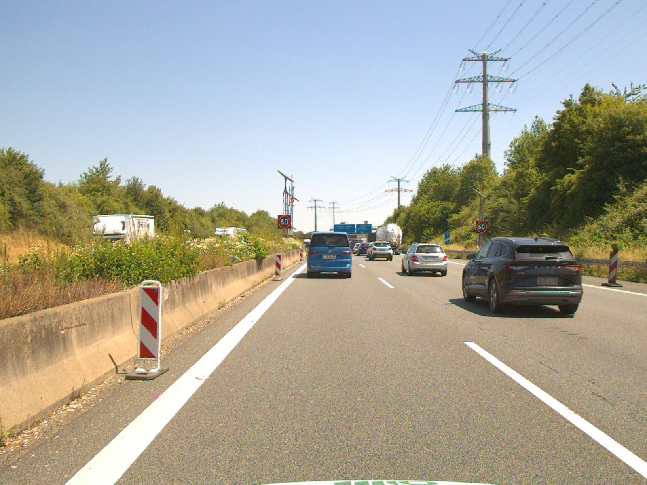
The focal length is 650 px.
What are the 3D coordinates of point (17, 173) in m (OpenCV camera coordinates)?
(-27.49, -5.89, 59.92)

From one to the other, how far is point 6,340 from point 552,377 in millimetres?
5498

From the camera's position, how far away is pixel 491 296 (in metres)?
14.6

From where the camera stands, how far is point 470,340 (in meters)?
9.89

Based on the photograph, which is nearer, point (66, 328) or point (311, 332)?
point (66, 328)

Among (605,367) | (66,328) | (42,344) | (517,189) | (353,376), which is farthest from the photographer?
(517,189)

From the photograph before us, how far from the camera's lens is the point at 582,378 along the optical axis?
285 inches

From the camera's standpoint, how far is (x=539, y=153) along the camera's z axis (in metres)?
68.5

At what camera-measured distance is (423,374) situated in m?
7.47

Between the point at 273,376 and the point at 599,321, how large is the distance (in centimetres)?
773

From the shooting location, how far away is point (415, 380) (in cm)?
722

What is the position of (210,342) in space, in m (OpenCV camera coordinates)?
(-1.68, 1.42, 9.84)

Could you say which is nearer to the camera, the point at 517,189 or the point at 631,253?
the point at 631,253

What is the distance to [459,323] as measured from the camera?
11917 mm

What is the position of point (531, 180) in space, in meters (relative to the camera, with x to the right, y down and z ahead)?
(20.54, -5.85, 63.78)

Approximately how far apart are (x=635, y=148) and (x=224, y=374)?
43892 mm

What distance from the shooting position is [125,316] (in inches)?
326

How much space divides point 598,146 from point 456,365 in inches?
1692

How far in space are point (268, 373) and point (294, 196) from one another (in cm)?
5420

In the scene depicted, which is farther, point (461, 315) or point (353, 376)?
point (461, 315)

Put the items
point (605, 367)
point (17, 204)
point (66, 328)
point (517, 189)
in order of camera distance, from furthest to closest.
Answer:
point (517, 189) > point (17, 204) > point (605, 367) > point (66, 328)

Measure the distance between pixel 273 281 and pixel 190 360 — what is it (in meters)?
15.7

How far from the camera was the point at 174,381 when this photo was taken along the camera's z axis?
7.07 m
